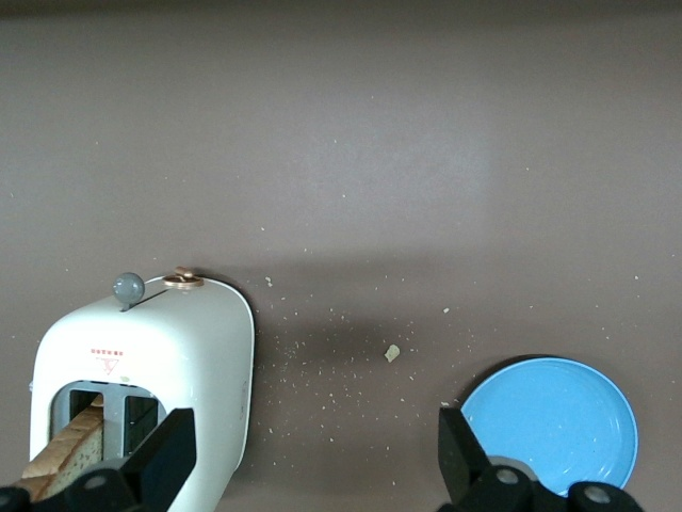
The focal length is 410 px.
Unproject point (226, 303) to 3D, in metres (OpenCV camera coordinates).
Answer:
(-0.114, 0.042, 0.399)

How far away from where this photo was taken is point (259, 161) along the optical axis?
0.435 meters

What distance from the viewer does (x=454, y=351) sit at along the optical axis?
1.488 ft

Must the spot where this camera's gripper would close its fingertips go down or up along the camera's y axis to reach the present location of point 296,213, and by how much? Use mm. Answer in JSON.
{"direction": "up", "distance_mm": 112}

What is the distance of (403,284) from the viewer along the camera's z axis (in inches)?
17.58

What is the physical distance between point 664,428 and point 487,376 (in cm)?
20.7

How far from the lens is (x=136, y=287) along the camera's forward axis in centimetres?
30.6

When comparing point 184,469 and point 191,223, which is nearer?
point 184,469

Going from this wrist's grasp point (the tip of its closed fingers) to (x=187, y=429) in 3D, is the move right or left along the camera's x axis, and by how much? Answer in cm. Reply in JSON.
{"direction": "left", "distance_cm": 4.5}

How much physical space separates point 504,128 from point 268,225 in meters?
0.267

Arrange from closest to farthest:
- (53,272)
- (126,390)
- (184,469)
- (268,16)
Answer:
1. (184,469)
2. (126,390)
3. (268,16)
4. (53,272)

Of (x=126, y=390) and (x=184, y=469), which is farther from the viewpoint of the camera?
(x=126, y=390)

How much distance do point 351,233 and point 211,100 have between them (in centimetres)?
20.1

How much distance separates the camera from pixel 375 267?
44.5 centimetres

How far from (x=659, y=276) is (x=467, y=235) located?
211 mm

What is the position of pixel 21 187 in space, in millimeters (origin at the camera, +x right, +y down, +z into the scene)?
(-351, -80, 445)

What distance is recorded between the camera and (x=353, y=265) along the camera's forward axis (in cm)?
44.5

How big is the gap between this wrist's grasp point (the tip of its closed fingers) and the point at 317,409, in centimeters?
32.1

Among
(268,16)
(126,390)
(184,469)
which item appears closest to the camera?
(184,469)

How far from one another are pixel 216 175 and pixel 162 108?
89mm

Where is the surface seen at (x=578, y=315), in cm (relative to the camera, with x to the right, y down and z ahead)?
(25.3, 5.9, 44.5)

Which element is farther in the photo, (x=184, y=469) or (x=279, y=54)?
(x=279, y=54)

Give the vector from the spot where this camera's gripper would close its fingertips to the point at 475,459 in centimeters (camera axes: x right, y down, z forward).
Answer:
(4.7, -0.7, -4.9)

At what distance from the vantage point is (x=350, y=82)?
0.422 meters

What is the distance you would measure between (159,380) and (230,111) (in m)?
0.276

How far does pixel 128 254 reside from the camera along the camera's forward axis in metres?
0.451

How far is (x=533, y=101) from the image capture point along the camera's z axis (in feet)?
1.376
